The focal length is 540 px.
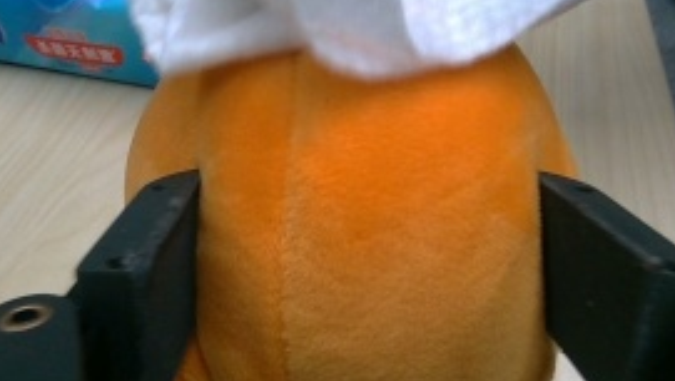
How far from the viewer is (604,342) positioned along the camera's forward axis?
0.08 meters

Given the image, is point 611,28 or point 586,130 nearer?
point 586,130

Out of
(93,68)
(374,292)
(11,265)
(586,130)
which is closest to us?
(374,292)

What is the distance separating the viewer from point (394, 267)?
0.07 m

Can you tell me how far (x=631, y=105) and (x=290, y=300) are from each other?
22.7cm

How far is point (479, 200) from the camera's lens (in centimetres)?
8.0

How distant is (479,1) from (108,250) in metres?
0.08

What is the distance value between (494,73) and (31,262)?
0.20m

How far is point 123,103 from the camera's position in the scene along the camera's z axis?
273 mm

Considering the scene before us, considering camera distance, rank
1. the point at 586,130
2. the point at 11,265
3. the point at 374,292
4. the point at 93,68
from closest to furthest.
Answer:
the point at 374,292 → the point at 11,265 → the point at 586,130 → the point at 93,68

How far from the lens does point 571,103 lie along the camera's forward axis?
0.819ft

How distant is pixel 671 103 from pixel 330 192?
23.1cm

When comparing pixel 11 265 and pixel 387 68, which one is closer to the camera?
pixel 387 68

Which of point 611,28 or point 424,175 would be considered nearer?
point 424,175

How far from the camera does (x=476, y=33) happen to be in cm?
9.1

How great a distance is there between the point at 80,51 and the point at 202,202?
0.724 feet

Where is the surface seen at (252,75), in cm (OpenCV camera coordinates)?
(-1.4, -1.8, 8.6)

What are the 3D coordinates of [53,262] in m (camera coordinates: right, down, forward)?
(-0.114, 0.029, 0.212)

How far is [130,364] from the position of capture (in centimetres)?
6.6

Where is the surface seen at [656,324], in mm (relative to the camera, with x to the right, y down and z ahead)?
(39, 17, 69)

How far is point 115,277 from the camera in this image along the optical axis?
6.3cm

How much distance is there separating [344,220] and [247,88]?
2.7cm

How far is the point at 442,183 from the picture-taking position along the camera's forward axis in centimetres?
7.8
